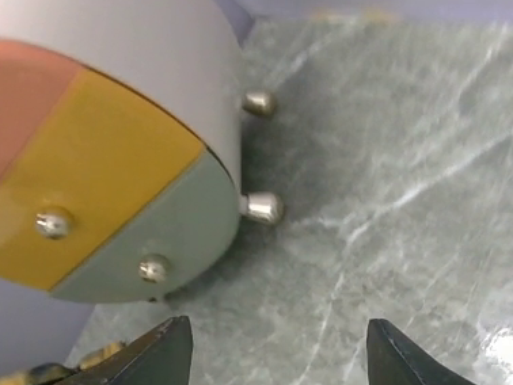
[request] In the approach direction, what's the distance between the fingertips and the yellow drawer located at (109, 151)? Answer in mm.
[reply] 171 mm or so.
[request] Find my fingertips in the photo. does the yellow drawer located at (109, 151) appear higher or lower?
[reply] In the photo, the yellow drawer located at (109, 151) appears higher than the fingertips.
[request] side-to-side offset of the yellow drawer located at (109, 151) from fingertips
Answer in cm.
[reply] Around 11 cm to the left.
